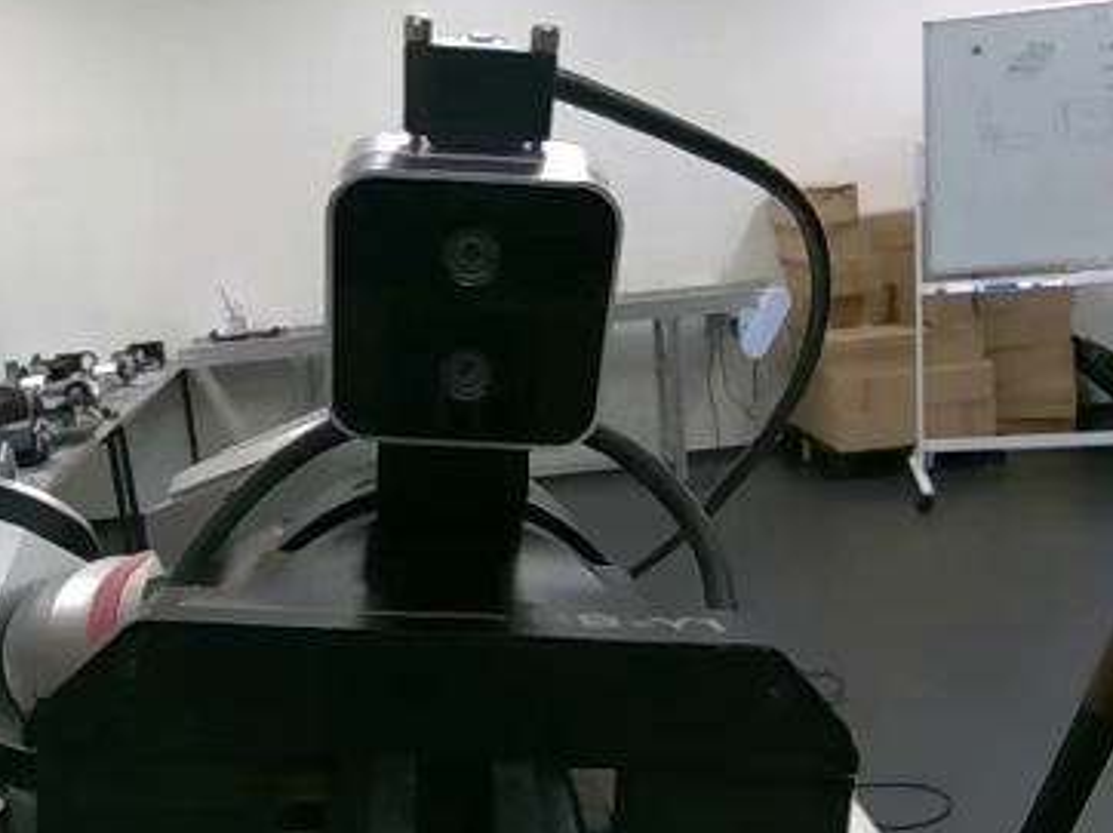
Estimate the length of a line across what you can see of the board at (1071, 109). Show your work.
Real size: about 90.1 cm
Endpoints: (1071, 4), (1071, 268)
Size in pixels = 268 - 4 = 264 px
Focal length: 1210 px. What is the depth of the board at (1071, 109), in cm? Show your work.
Depth = focal length * real size / size in pixels = 1210 * 90.1 / 264 = 413.0 cm
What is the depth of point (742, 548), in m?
4.160
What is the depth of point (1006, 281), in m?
4.423
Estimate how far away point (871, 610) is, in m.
3.510
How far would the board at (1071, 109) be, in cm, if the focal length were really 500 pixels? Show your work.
Depth = focal length * real size / size in pixels = 500 * 90.1 / 264 = 170.6 cm
